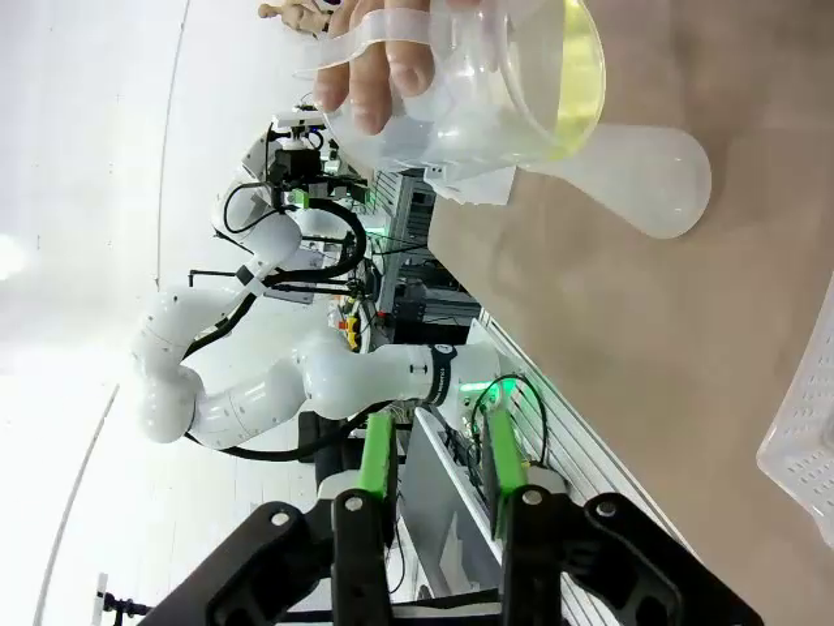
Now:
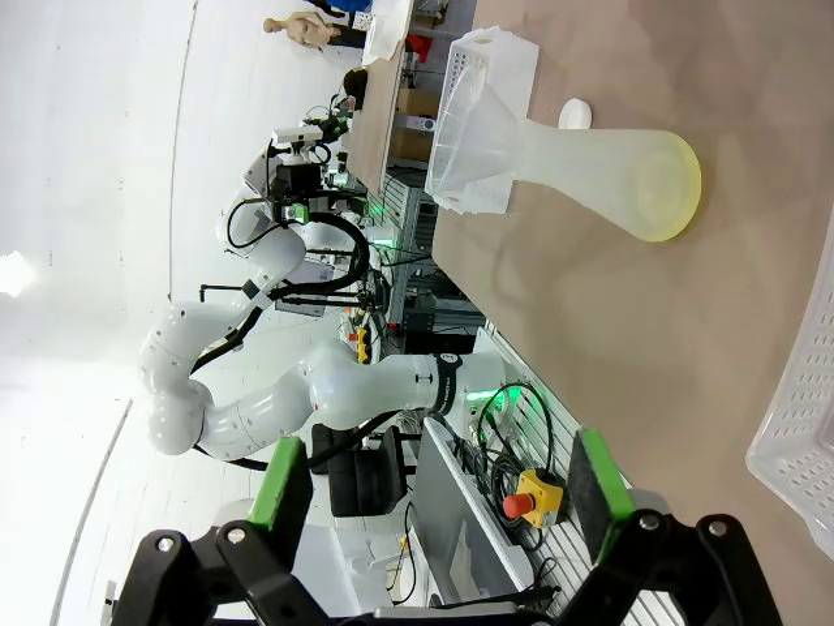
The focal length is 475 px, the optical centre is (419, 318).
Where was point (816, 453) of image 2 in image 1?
[821, 452]
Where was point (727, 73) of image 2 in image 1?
[740, 74]
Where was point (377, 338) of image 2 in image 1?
[367, 327]
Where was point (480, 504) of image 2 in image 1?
[471, 495]
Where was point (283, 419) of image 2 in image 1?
[276, 407]
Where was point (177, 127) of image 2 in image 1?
[169, 111]
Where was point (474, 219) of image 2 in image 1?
[475, 210]
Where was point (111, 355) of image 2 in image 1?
[98, 340]
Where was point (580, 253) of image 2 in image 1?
[584, 247]
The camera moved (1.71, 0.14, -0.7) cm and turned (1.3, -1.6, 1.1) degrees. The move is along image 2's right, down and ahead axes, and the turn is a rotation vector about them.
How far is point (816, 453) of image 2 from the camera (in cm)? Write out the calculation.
Match in image 1: (821, 452)
Lens distortion: too large to triangulate
Depth ≈ 22.6 cm
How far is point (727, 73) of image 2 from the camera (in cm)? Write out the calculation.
Match in image 1: (740, 74)
Lens distortion: too large to triangulate
Depth ≈ 30.6 cm
